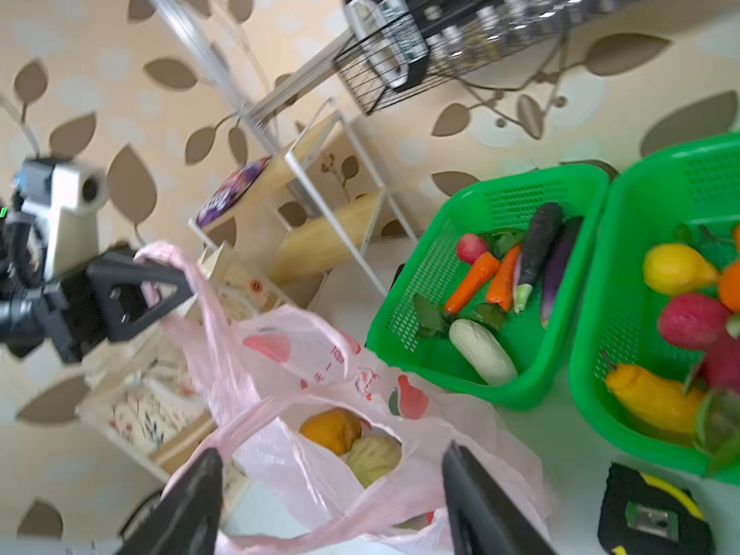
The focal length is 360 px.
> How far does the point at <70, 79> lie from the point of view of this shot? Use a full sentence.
The point at <70, 79> lies at roughly 0.623 metres from the camera.
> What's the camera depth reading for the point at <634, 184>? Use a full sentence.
The z-distance from the camera to the point at <634, 184> is 0.487 metres.
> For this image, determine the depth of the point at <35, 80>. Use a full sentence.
The camera sees the point at <35, 80> at a depth of 0.587 metres.
